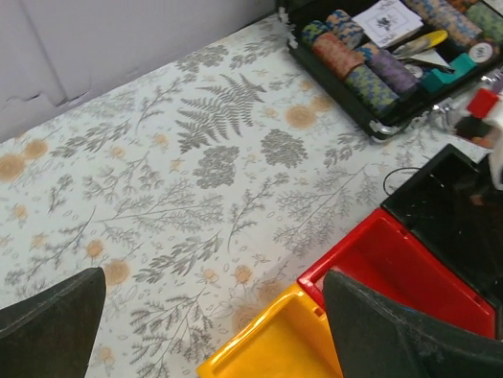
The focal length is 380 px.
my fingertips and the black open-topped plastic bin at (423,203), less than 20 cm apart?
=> no
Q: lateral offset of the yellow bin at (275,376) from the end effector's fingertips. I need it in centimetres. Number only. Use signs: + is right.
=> +6.0
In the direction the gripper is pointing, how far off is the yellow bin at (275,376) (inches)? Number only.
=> 2.1
